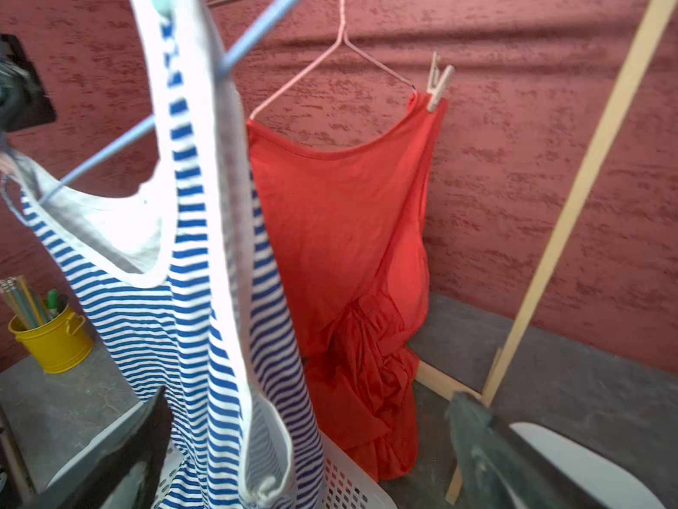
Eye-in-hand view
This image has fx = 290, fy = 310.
Of the spot at pixel x=591, y=30 and the spot at pixel x=353, y=57, the more remote from the camera is the spot at pixel x=353, y=57.
The spot at pixel x=570, y=196 sits 29.3 cm from the camera.
Between the spot at pixel x=534, y=402 and the spot at pixel x=567, y=20, the greater distance from the camera belongs to the spot at pixel x=534, y=402.
Looking through the camera, the spot at pixel x=22, y=93 is about 17.1 cm away.
The actual distance between the spot at pixel x=353, y=57 and the spot at pixel x=591, y=30 is close to 36.3 cm.
